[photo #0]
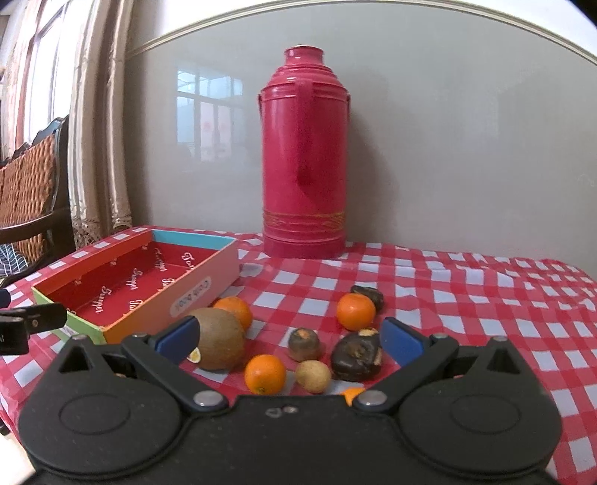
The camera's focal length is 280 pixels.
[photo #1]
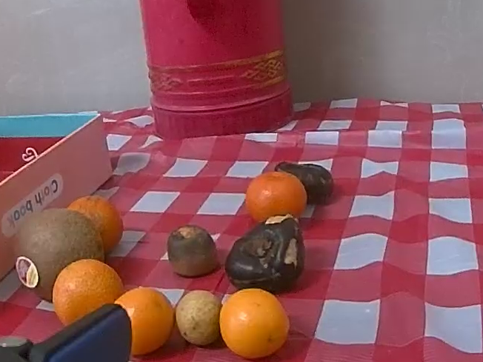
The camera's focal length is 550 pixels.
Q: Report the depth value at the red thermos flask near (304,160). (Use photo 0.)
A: 14.6 inches
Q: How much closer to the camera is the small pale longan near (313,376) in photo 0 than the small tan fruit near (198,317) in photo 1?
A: 2.3 inches
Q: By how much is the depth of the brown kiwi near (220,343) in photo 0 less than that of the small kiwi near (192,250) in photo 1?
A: 4.1 inches
